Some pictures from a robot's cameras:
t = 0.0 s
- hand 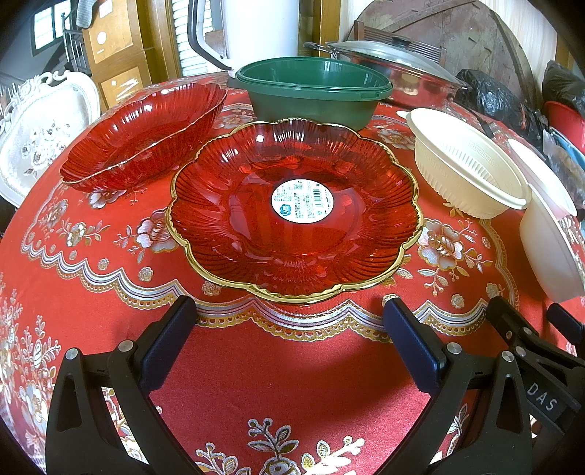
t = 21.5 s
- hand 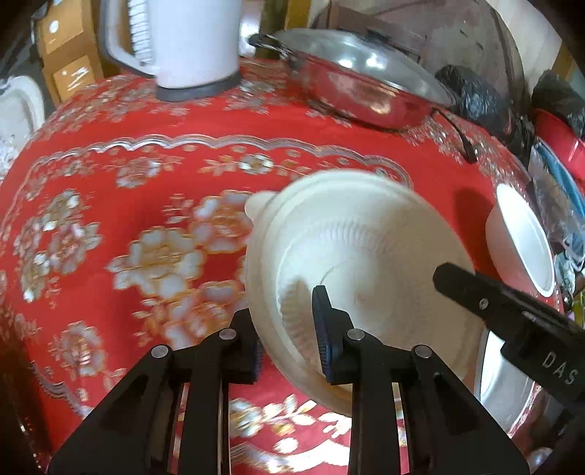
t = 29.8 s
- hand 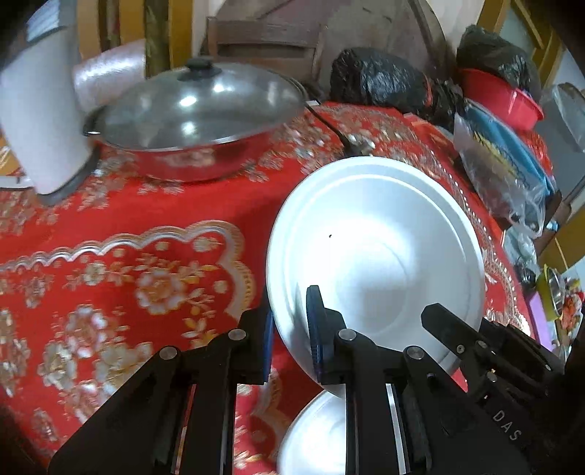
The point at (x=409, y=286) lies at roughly 16.3 centimetres from the camera.
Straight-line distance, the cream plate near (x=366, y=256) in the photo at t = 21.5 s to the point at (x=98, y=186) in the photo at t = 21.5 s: 25.4 centimetres.
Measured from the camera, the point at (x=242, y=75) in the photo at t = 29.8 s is 26.8 centimetres away.
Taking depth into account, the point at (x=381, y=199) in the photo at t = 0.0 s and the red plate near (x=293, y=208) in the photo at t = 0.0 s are 6.3 centimetres apart.
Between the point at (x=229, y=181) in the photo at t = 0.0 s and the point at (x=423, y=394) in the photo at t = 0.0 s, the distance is 19.3 centimetres.
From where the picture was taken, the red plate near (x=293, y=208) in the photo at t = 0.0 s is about 15.4 centimetres away.
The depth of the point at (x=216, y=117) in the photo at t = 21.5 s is 22.7 centimetres.
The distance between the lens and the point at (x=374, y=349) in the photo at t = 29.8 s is 7.0 centimetres.
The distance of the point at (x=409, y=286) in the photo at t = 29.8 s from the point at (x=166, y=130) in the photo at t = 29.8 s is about 35.5 centimetres.
